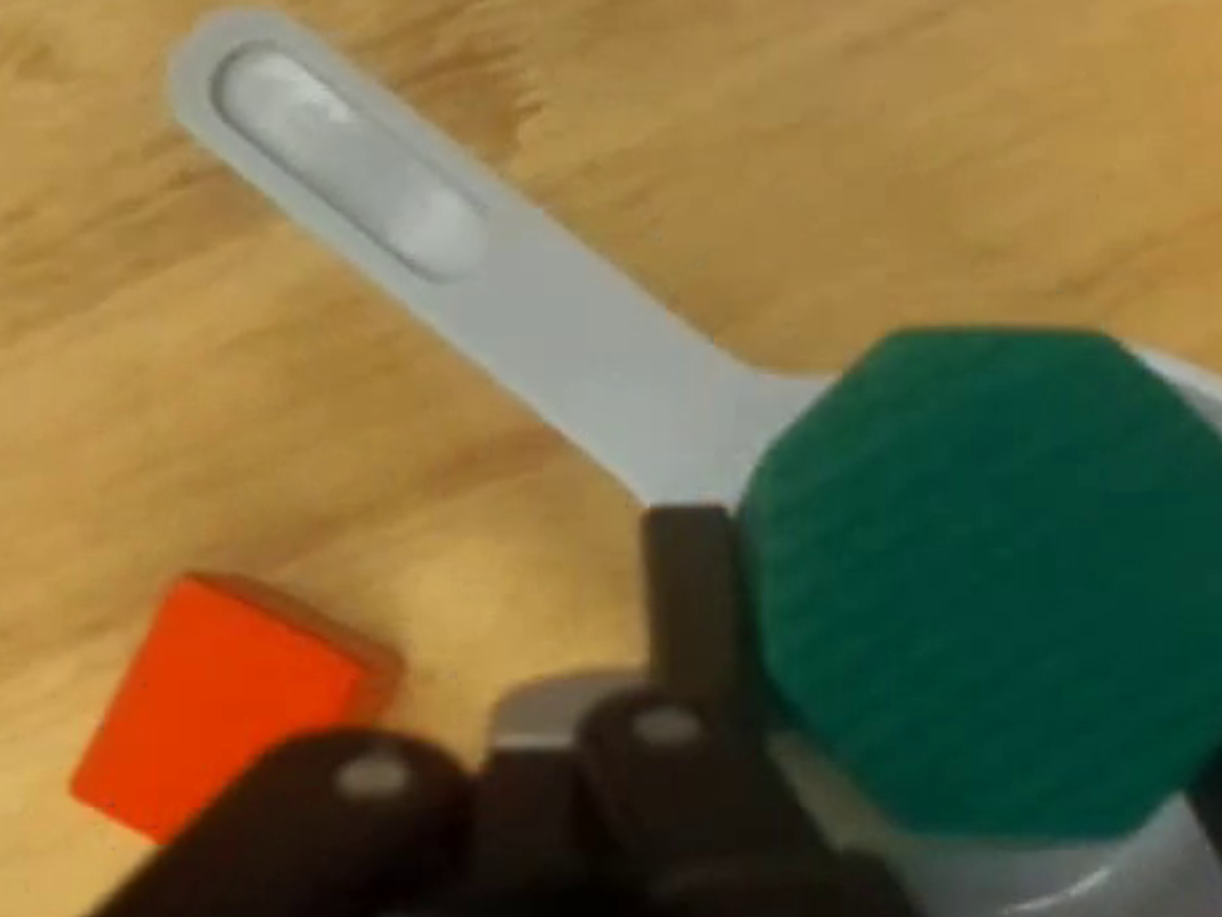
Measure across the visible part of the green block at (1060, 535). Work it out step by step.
Real size ~ 4.0 cm
Endpoints: (834, 761), (1192, 404)
Size in the image = sqrt((1192 - 834)**2 + (761 - 404)**2) = 506 px
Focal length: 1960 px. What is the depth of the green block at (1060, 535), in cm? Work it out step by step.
Depth = focal length * real size / size in the image = 1960 * 4.0 / 506 = 15.5 cm
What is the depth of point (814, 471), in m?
0.154
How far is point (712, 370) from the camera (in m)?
0.224
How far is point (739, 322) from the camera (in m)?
0.284
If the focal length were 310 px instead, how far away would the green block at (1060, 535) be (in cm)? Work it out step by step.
Depth = focal length * real size / size in the image = 310 * 4.0 / 506 = 2.5 cm
